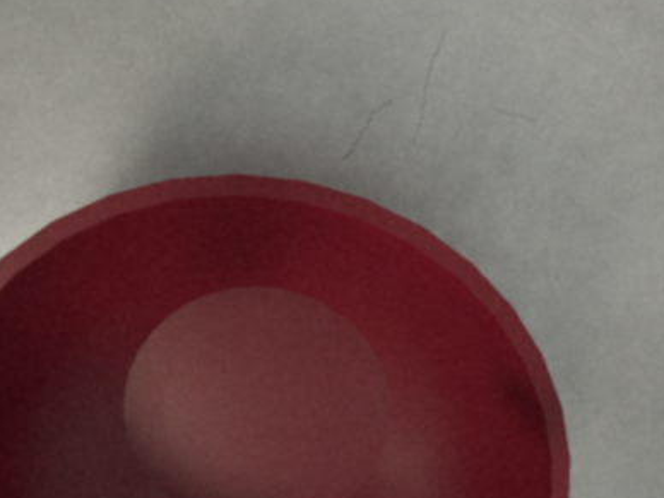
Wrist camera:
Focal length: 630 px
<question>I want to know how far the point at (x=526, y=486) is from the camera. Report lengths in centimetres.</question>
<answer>11.1 cm</answer>
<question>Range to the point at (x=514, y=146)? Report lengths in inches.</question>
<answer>5.1 in</answer>
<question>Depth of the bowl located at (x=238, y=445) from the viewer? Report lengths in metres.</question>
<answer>0.136 m</answer>
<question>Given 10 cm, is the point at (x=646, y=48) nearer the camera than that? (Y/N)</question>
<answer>N</answer>
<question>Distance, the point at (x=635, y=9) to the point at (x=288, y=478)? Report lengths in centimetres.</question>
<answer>12.0 cm</answer>
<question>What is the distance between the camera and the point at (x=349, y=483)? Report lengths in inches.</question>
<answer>5.5 in</answer>
